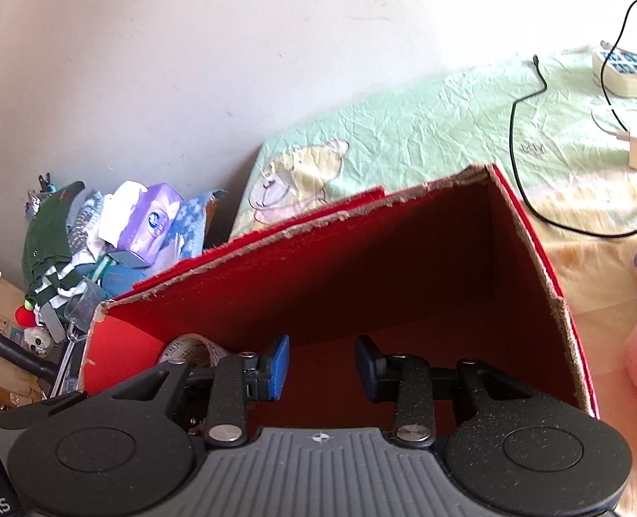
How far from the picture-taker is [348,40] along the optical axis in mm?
388

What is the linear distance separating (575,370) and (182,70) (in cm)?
58.5

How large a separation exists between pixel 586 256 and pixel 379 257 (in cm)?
17.8

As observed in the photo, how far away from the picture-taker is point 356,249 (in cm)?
16.4

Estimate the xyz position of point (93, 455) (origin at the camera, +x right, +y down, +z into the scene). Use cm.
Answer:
(-4.3, 3.7, 4.0)

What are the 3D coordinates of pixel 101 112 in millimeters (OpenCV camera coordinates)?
(-434, -294, 480)

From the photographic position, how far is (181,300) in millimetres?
204

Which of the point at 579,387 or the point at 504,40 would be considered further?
the point at 504,40

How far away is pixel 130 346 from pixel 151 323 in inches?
1.30

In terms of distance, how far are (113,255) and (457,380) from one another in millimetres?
596

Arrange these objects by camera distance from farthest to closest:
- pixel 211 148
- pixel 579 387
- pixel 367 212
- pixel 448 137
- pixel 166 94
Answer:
pixel 211 148
pixel 166 94
pixel 448 137
pixel 367 212
pixel 579 387

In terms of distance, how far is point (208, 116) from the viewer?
20.03 inches

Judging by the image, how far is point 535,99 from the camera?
0.301 metres

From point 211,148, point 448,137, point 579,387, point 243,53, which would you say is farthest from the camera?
point 211,148

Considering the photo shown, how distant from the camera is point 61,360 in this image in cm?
49.8

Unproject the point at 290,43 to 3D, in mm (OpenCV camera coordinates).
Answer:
(-42, -321, 398)

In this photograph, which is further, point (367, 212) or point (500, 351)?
point (500, 351)

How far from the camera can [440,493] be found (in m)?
0.039

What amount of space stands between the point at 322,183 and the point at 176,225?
0.307 m

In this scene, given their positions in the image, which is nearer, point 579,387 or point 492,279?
point 579,387

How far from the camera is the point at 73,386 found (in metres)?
0.444

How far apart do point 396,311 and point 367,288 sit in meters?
0.040

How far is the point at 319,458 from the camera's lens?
5.0 cm
